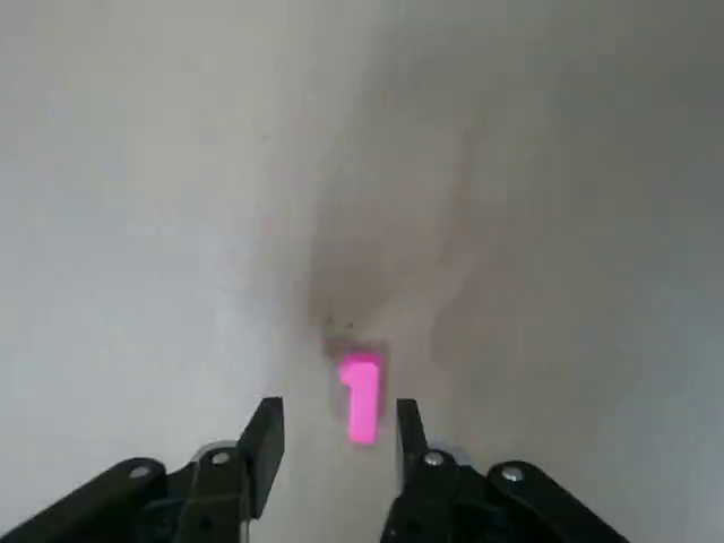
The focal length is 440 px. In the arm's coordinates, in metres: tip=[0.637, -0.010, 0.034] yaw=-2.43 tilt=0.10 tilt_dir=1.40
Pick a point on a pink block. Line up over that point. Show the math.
Pink block: at (360, 370)
Spot straight below the gripper: (348, 393)
Offset right in the image ~ 0.004 m
Offset up in the image ~ 0.010 m
Image right, in the arm's axes = (cos(yaw), sin(yaw)) = (cos(-2.43), sin(-2.43)) = (-0.757, -0.653)
Image up, in the arm's axes = (-sin(yaw), cos(yaw)) = (0.653, -0.757)
Move = offset right * image right + offset up * image up = 0.004 * (-0.757, -0.653) + 0.010 * (0.653, -0.757) = (0.004, -0.010) m
New position = tip + move = (0.637, -0.010) + (0.004, -0.010) = (0.641, -0.020) m
Distance to move = sqrt(0.004**2 + (-0.010)**2) = 0.011 m
Lined up before moving (within 0.02 m)? 0.011 < 0.02, so yes
